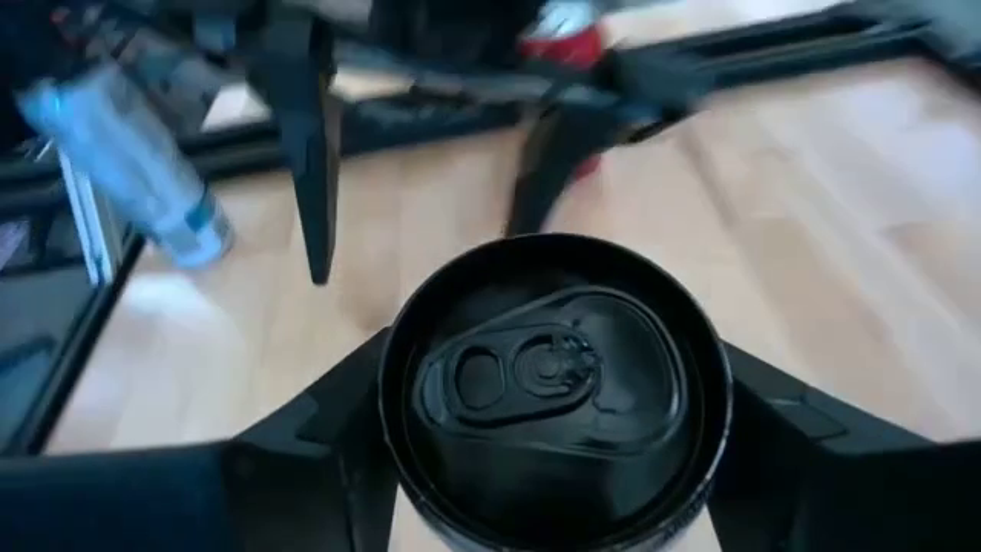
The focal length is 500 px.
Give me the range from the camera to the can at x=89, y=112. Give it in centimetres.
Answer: Roughly 29.9 centimetres
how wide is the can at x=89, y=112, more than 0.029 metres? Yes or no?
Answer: Yes
